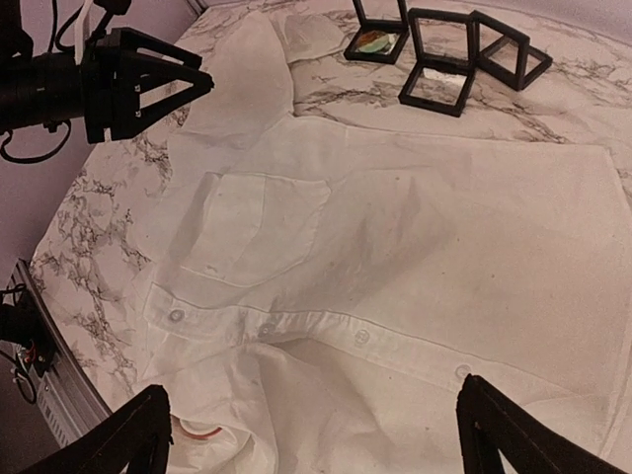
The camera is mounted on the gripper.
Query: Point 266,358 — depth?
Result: About 21.8 centimeters.
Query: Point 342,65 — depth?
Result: About 40.2 centimeters.
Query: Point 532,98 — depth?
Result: About 28.9 centimeters.
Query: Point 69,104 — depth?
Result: About 20.1 centimeters.
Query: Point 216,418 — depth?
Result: About 18.1 centimeters.
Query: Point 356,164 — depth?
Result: About 30.0 centimeters.
